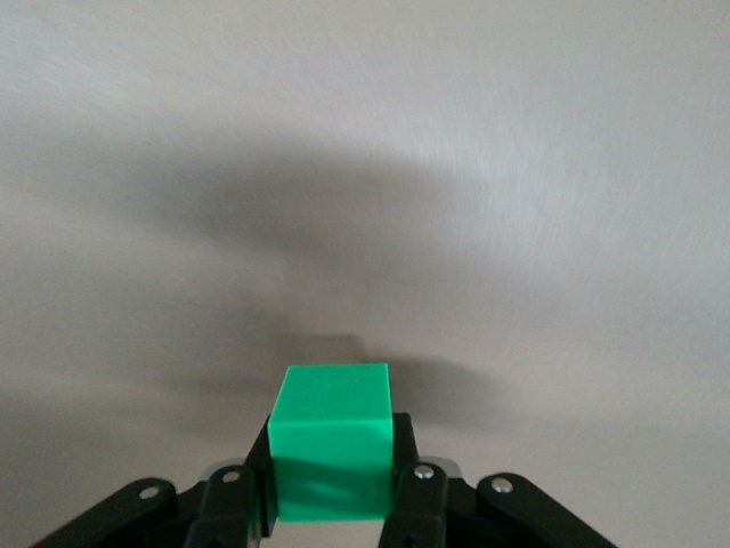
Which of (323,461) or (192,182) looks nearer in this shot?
(323,461)

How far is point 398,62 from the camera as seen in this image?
0.157 meters

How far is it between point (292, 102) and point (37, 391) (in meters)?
0.169

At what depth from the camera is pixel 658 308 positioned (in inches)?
6.79

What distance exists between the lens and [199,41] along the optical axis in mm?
159

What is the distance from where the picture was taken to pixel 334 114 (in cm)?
16.3

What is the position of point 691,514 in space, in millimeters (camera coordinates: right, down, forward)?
(141, 104, 191)

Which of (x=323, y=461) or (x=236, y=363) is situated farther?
(x=236, y=363)

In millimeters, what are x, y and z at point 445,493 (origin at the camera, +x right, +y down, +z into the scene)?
(19, 53, 107)

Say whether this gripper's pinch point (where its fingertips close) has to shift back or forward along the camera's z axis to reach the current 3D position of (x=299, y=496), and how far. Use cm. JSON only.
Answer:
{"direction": "back", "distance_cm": 3.6}

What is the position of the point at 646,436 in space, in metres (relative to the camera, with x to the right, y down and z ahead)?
(0.117, 0.068, 0.184)

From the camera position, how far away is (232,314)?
7.17 inches

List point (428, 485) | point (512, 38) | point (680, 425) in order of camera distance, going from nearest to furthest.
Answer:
point (428, 485) → point (512, 38) → point (680, 425)

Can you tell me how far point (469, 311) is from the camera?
177mm

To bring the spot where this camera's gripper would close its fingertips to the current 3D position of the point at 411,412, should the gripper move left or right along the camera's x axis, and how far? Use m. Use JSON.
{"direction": "right", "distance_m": 0.029}

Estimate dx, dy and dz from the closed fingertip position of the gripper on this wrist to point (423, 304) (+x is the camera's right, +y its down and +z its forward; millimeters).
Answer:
(33, -48, 13)

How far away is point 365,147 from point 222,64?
0.060m

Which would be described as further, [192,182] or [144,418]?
[144,418]

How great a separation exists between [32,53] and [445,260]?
0.569ft

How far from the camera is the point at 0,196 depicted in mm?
176

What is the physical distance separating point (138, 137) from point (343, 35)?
0.086 metres

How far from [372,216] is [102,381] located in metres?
0.139

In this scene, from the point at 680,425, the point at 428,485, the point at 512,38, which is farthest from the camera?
the point at 680,425

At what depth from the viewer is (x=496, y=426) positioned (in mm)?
187

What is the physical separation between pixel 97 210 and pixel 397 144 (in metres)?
0.122

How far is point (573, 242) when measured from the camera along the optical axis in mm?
168

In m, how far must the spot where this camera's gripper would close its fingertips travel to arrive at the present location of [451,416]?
0.052
